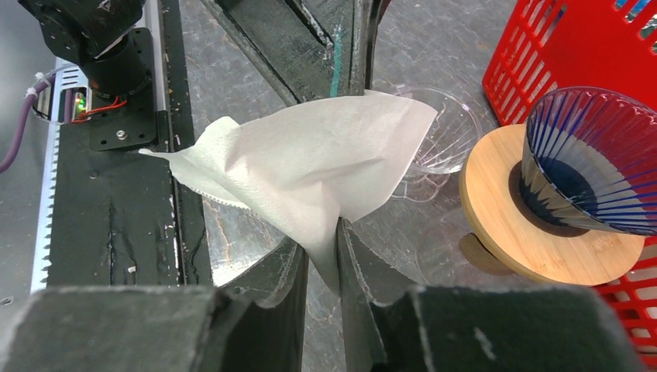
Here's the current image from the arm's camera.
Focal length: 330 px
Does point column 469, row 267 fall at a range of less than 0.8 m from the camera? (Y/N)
Y

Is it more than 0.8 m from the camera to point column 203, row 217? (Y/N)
N

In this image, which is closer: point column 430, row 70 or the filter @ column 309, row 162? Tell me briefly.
The filter @ column 309, row 162 is closer.

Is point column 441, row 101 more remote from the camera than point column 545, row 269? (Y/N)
Y

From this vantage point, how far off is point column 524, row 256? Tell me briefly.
0.202 m.

